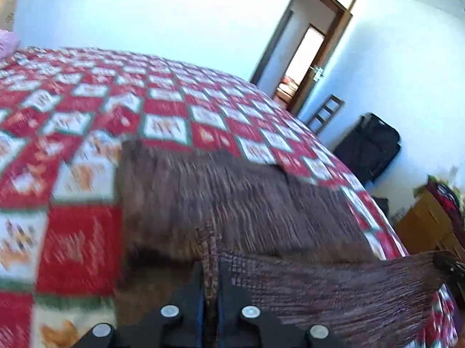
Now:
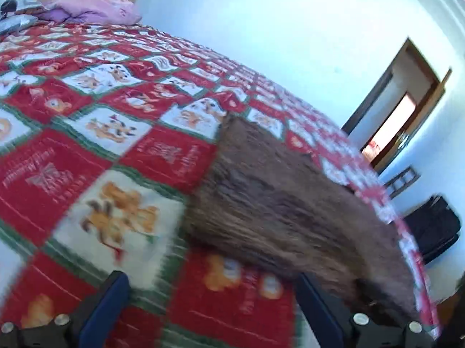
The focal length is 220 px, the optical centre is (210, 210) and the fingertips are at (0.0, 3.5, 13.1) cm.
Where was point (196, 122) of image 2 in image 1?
[90, 177]
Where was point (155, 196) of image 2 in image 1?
[85, 317]
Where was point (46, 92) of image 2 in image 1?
out of view
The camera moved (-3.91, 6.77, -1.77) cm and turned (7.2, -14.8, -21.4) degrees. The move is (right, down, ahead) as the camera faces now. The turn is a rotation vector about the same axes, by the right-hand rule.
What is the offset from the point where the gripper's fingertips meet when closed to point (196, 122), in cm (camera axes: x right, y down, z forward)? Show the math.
Same point in image 1: (90, 177)
Lens distortion: significant, but it mostly cancels in the depth
Without the rotation = (90, 177) rotated by (-7.2, 14.8, 21.4) degrees = (169, 179)
Disparity in y = 179 - 122 = 57 px
Pixels from centre = 179 - 210 = -31 px
Depth = (focal length * move down - pixels from centre * move ahead) / disparity = (220 * 6.77 - (-31) * (-1.77)) / 57 = (1489.4 - 54.87) / 57 = 1434.53 / 57 = 25.2 cm
Right of the camera: about -1.7 cm
Down from the camera: about -10.8 cm
From the fingertips = (right, down, depth) - fingertips = (-1.7, -10.8, 25.2) - (0.0, 3.5, 13.1) = (-1.7, -14.3, 12.1) cm
Is that point where the fingertips would close? no
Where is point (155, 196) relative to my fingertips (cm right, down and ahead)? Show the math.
Same point in image 1: (85, 317)
Lens distortion: too large to triangulate
Depth: about 15.0 cm
Right of the camera = (x - centre x) * depth / focal length = (155 - 210) * 15.0 / 220 = -3.8 cm
Down from the camera = (y - centre y) * depth / focal length = (196 - 210) * 15.0 / 220 = -1.0 cm
From the fingertips = (right, down, depth) - fingertips = (-3.8, -1.0, 15.0) - (0.0, 3.5, 13.1) = (-3.8, -4.5, 1.9) cm
Is that point where the fingertips would close? no
